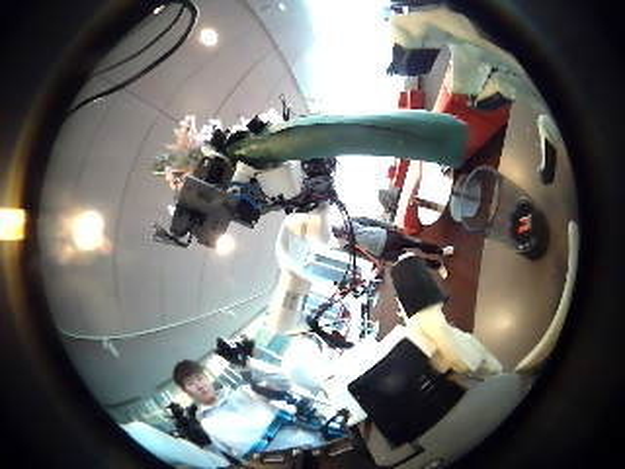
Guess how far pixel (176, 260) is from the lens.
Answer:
Approximately 121.7 cm.
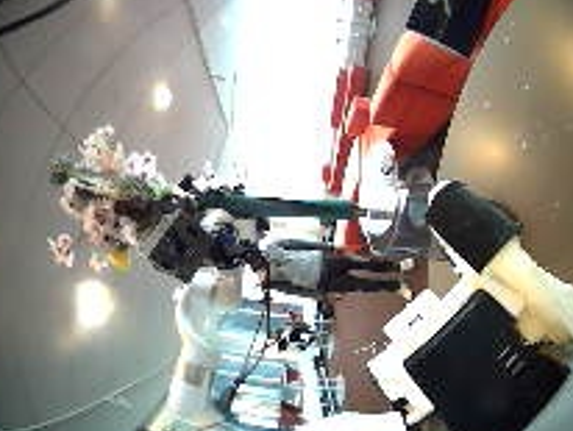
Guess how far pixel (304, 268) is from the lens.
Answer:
Approximately 173.4 cm.
